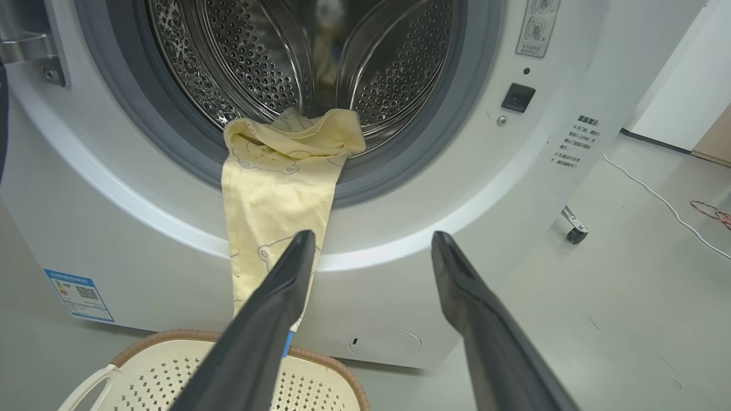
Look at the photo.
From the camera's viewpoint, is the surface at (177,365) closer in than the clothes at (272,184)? No.
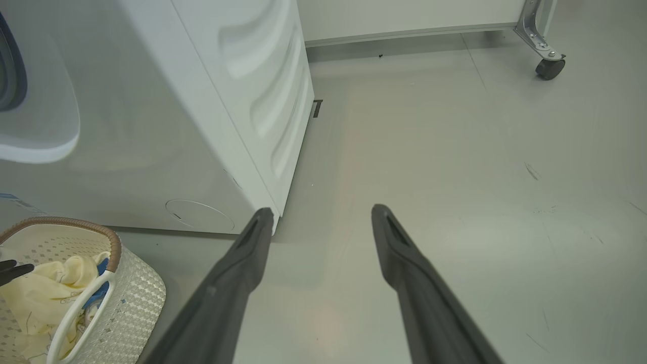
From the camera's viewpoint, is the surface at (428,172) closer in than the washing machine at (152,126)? No.
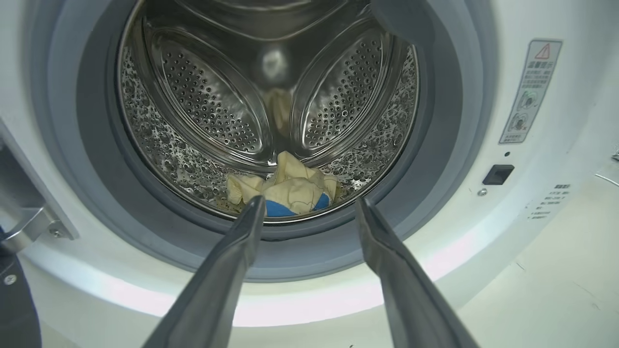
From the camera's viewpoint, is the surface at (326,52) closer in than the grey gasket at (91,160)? No.
